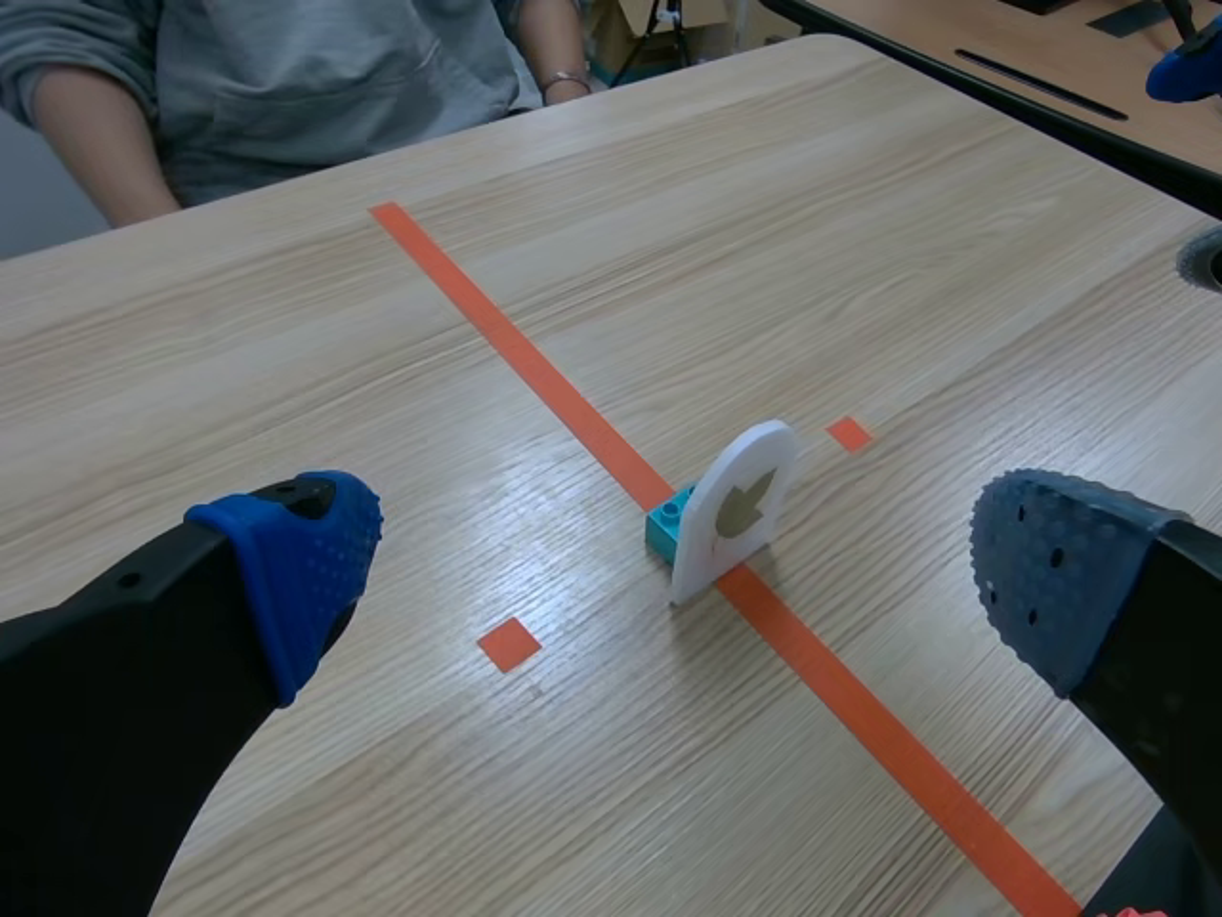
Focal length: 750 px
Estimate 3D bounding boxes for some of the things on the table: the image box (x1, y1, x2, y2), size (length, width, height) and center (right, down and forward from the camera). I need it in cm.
- white arrow sign: [670, 420, 800, 604]; [5.7, 1.7, 8.3]; [5.0, 2.6, 31.3] cm

